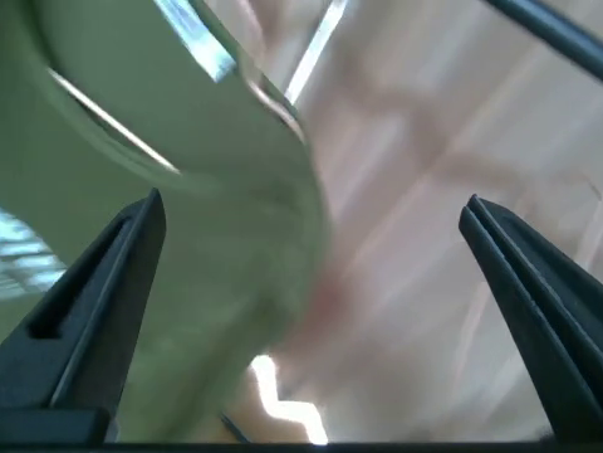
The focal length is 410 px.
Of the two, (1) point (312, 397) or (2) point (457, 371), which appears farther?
(1) point (312, 397)

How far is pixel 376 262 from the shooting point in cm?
81.2

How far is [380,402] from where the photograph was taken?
1014 millimetres

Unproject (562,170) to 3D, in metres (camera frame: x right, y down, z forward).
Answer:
(0.360, -0.077, 0.573)

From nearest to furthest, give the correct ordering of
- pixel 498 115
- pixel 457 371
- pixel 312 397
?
pixel 498 115
pixel 457 371
pixel 312 397

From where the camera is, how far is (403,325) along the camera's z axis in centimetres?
85.2

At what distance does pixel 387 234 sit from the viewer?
764 mm

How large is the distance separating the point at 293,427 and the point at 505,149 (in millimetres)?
937

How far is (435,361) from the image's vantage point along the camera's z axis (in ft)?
2.828

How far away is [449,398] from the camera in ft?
2.954

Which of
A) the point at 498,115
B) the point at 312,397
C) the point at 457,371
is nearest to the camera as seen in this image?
the point at 498,115

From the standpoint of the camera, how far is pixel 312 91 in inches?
27.00

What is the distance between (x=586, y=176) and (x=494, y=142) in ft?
0.410

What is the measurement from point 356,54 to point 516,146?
0.268 metres

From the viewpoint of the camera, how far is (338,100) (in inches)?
26.50

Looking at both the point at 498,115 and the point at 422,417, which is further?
the point at 422,417

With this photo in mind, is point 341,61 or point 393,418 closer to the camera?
point 341,61

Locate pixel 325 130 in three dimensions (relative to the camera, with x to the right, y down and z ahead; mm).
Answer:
(43, -167, 714)

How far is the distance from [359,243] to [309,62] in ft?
1.138

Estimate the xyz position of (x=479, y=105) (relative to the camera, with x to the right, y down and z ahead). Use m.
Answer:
(0.245, -0.167, 0.569)

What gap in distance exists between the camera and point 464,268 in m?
0.722

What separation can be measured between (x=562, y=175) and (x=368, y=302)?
0.436m

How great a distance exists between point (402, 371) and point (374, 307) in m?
0.178
